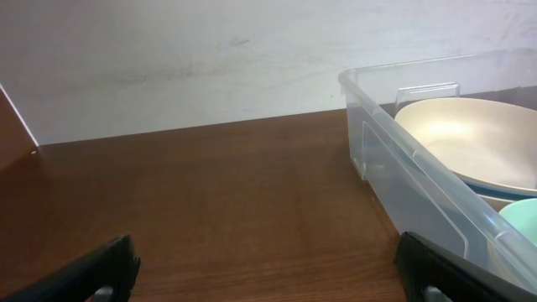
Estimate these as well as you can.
left or right to line up w/ the container at 433,206? Reply in plain English.

The container at 433,206 lies to the gripper's right.

How far ahead of the fingertips is the container at 433,206, measured along the gripper's pointing direction? [cm] Roughly is fine. Reply in plain English.

The along-axis distance from the fingertips to the container at 433,206 works out to 10 centimeters.

